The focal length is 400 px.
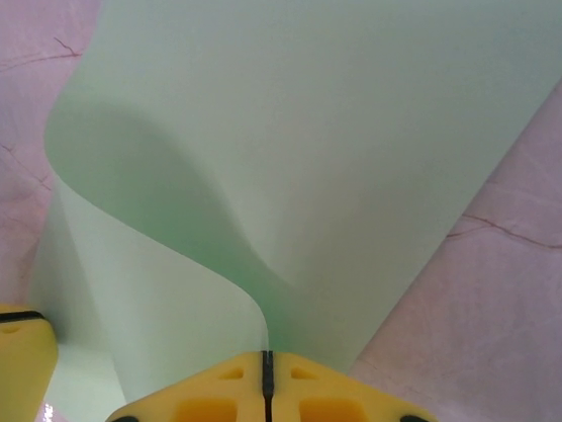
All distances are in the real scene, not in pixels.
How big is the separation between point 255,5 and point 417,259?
65 mm

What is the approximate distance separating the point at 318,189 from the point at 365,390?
42mm

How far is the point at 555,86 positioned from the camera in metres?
0.072

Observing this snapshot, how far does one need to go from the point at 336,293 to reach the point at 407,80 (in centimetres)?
4.9

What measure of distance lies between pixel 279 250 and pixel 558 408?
67mm

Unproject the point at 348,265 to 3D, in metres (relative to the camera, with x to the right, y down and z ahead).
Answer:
(0.015, 0.012, 0.091)

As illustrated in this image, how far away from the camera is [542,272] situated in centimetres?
7.9

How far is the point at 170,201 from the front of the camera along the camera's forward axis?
0.104m

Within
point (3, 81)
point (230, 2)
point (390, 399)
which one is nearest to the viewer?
point (390, 399)

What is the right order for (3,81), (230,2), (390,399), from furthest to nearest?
1. (3,81)
2. (230,2)
3. (390,399)

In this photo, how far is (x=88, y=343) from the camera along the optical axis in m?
0.125

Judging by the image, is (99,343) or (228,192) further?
(99,343)

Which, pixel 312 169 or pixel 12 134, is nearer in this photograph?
pixel 312 169

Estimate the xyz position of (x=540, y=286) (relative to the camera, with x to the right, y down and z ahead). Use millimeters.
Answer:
(51, 15, 79)

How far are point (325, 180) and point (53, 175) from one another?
3.26 inches

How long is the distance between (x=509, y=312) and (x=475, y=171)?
0.098 ft

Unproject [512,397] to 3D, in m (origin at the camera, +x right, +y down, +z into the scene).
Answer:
(0.049, 0.040, 0.085)

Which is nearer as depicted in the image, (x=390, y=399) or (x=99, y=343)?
(x=390, y=399)

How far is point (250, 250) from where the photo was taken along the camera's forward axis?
99 mm

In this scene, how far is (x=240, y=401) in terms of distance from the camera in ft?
0.219

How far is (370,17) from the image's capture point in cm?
8.0

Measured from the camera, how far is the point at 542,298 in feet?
0.261

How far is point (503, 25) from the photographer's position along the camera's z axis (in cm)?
7.3
